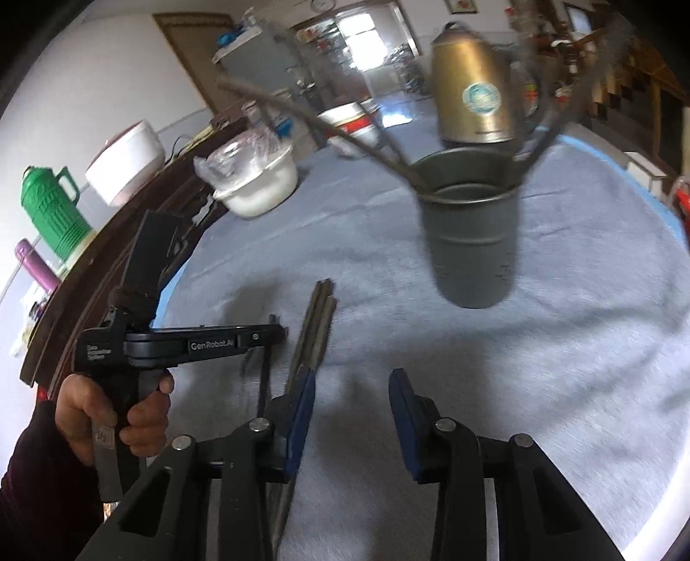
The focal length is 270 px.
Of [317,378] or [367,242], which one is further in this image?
[367,242]

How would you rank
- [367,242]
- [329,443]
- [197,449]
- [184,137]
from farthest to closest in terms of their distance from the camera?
[184,137], [367,242], [329,443], [197,449]

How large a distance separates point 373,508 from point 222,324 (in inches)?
10.35

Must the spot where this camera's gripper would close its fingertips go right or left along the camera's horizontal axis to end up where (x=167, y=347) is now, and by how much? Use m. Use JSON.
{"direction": "left", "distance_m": 0.100}

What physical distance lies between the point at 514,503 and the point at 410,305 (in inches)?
7.12

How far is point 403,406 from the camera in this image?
0.296 ft

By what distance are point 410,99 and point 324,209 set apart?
4548 mm

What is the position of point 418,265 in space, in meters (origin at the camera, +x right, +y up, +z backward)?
(0.066, 0.036, -0.240)

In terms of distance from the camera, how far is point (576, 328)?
142 mm

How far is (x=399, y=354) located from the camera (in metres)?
0.193

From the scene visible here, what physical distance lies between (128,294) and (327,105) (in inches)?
143.92

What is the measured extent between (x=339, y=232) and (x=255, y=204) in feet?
0.733

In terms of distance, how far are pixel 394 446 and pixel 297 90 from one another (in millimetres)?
2953

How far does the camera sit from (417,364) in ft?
0.599

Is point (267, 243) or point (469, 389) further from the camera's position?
point (267, 243)

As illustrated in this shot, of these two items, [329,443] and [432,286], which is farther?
[432,286]

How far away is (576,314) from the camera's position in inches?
5.82

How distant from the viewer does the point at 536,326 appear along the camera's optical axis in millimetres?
160

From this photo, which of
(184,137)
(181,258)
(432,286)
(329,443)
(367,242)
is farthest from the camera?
(184,137)

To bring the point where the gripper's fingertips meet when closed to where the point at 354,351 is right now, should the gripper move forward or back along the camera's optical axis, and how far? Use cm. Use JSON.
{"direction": "forward", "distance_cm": 8.0}

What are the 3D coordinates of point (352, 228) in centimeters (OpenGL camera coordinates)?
(0.5, 9.4, -32.0)

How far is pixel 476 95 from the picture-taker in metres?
0.255

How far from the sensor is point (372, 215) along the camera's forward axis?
322 mm

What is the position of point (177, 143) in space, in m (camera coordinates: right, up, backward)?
(-1.298, 1.220, -1.416)

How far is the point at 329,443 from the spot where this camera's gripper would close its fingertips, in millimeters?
73

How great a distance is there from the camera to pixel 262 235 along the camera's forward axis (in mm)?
408

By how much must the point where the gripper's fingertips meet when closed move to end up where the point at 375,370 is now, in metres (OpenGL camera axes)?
(0.019, -0.012, -0.063)
